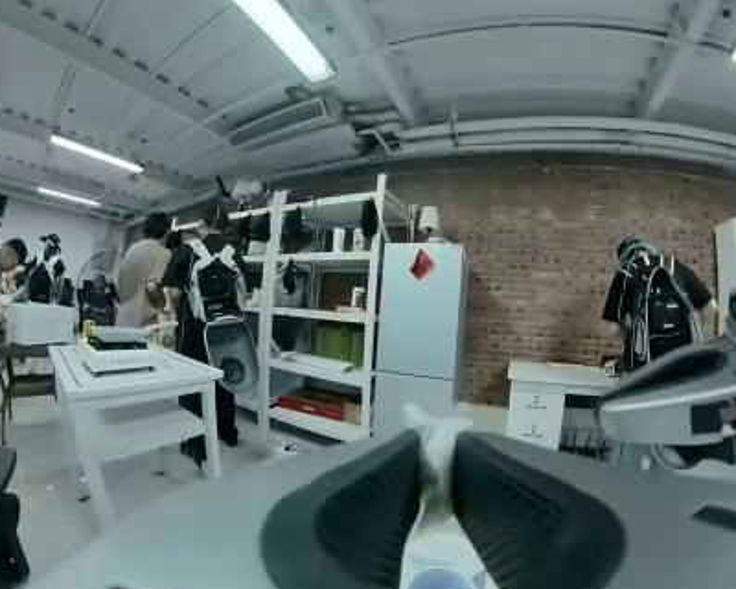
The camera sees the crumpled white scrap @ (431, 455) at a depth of 3.8 in.
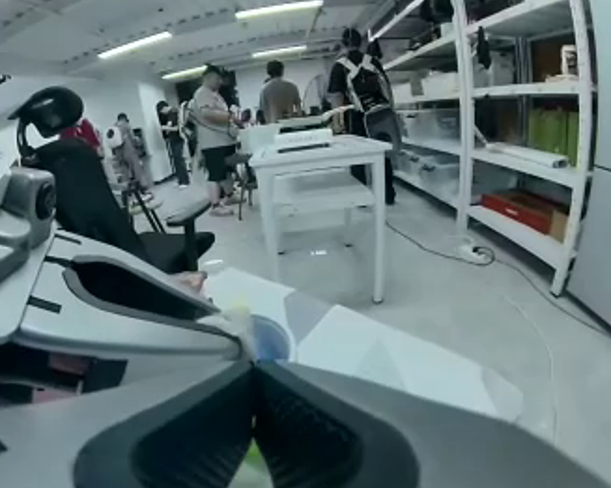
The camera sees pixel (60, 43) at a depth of 108.0 in.
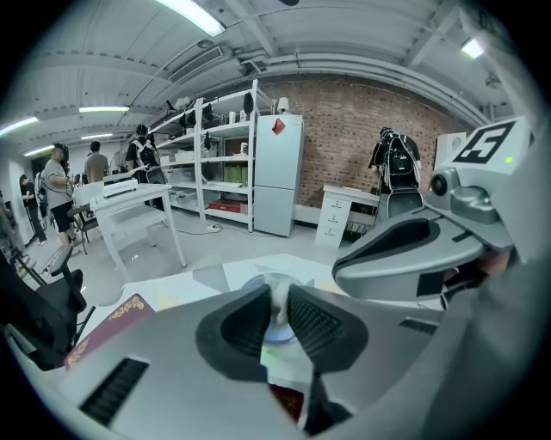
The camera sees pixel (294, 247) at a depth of 63.9 in.
